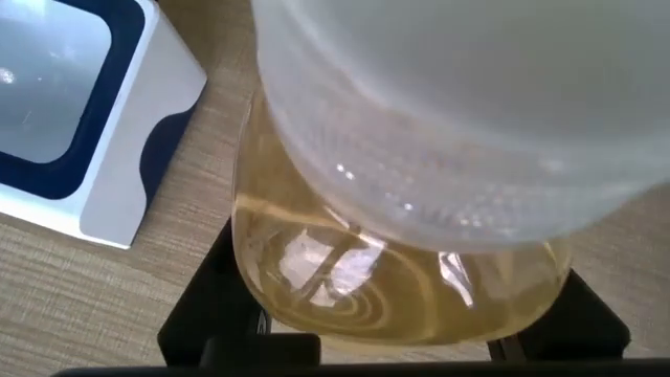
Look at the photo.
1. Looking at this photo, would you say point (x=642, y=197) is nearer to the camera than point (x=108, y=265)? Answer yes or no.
No
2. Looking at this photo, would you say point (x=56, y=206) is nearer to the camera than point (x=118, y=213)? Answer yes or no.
Yes
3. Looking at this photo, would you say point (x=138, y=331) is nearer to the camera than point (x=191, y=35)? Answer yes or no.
Yes
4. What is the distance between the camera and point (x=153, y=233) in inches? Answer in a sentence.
Its depth is about 7.3 inches.
